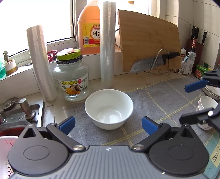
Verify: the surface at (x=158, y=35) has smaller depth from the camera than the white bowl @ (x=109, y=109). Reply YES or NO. NO
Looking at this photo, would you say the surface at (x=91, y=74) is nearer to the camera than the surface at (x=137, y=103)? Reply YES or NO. NO
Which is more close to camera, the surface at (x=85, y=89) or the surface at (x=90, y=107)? the surface at (x=90, y=107)
